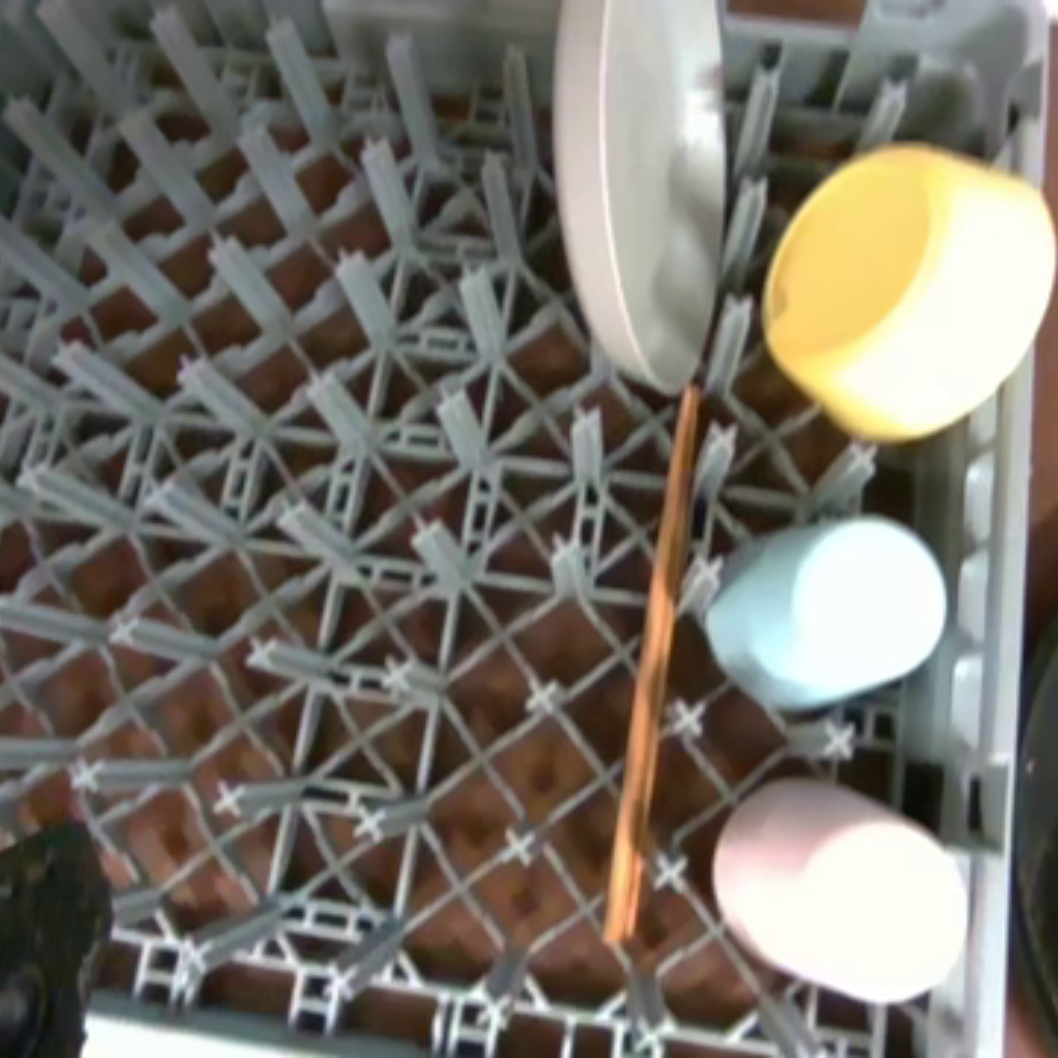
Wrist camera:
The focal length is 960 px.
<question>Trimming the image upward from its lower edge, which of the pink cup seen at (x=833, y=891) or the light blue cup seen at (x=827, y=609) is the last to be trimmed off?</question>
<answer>the light blue cup</answer>
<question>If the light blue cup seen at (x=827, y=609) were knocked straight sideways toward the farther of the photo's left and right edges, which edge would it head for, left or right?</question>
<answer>left</answer>
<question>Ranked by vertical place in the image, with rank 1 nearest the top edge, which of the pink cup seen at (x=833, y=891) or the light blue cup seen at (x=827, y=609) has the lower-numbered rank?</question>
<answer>the light blue cup</answer>
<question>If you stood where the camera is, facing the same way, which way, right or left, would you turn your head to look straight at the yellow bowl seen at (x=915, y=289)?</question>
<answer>right</answer>
